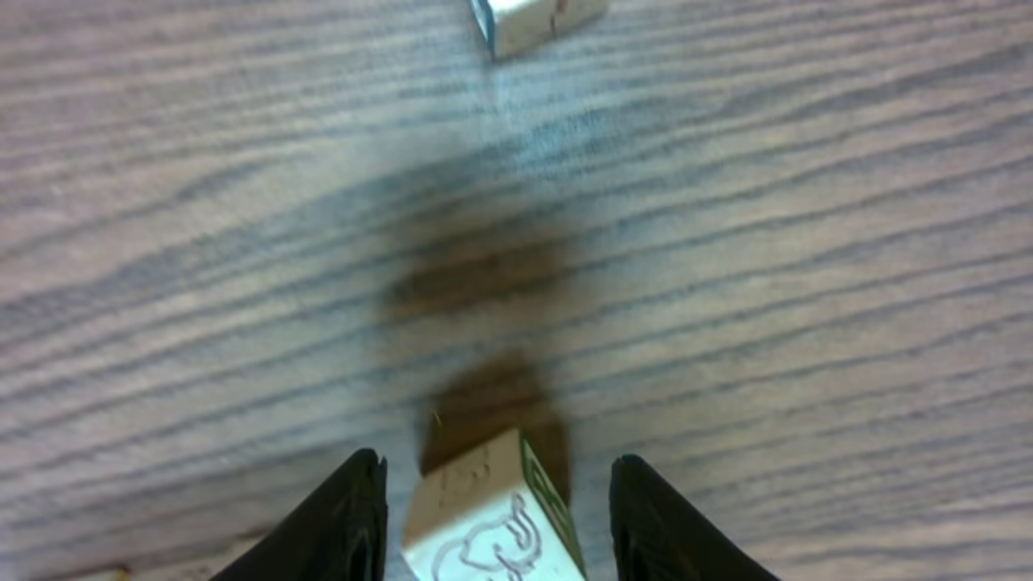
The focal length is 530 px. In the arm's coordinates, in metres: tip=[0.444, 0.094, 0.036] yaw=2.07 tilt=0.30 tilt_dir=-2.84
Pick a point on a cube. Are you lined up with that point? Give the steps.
Cube: at (489, 525)
Where the gripper would land: (502, 402)
Gap right in the picture ≈ -0.004 m
Gap up in the picture ≈ -0.011 m
Picture right, in the arm's axes = (cos(yaw), sin(yaw)) = (cos(2.07), sin(2.07)) = (-0.479, 0.878)
Picture up, in the arm's axes = (-sin(yaw), cos(yaw)) = (-0.878, -0.479)
Move = gap right · picture right + gap up · picture up = -0.004 · (-0.479, 0.878) + (-0.011) · (-0.878, -0.479) = (0.012, 0.002) m
Goal = tip + move = (0.444, 0.094) + (0.012, 0.002) = (0.456, 0.096) m
Distance to move = √(0.012² + 0.002²) = 0.012 m
Lined up (within 0.02 m)? 0.012 < 0.02, so yes
